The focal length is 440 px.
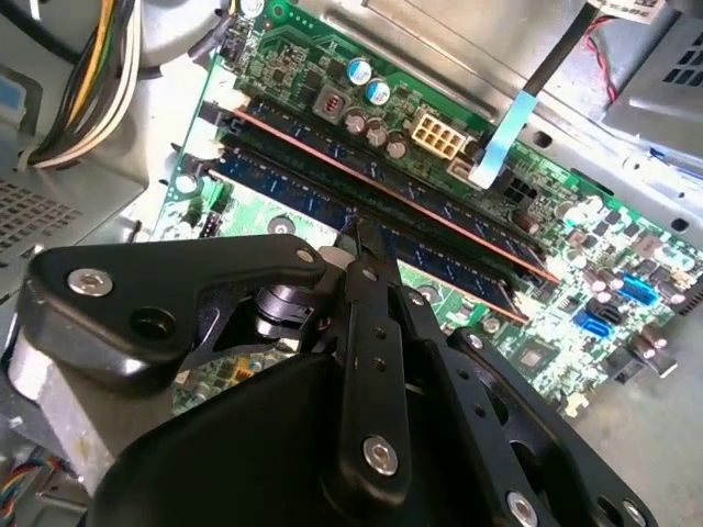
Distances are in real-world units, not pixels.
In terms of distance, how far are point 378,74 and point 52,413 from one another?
0.469ft

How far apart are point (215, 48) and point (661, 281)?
0.732 feet

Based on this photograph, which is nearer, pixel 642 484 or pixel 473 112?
pixel 473 112

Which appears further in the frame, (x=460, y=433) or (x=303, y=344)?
(x=303, y=344)

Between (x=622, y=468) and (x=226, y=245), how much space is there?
0.226 meters

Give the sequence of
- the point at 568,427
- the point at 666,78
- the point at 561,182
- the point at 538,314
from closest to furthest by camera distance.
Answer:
the point at 568,427, the point at 666,78, the point at 561,182, the point at 538,314

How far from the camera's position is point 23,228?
0.432ft

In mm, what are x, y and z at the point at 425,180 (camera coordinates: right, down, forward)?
(31, -34, 179)

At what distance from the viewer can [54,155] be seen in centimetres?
15.9

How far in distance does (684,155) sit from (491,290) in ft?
0.266

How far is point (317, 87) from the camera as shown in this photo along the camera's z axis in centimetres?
16.2

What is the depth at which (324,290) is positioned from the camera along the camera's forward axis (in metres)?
0.112

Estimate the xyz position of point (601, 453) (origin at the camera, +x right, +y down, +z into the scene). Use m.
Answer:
(0.132, 0.100, 0.225)

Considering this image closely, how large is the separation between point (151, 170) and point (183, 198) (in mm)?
19

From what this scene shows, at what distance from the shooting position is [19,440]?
0.573ft

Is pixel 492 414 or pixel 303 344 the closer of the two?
pixel 492 414

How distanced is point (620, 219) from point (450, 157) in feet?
0.298

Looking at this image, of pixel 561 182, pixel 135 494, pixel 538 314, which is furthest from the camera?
pixel 538 314

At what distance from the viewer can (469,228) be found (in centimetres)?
16.2

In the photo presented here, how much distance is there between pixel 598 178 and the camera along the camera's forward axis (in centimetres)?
19.4

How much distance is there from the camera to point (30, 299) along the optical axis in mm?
63

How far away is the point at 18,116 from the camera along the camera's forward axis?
173mm

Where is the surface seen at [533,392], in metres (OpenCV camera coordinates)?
(0.045, 0.032, 0.105)
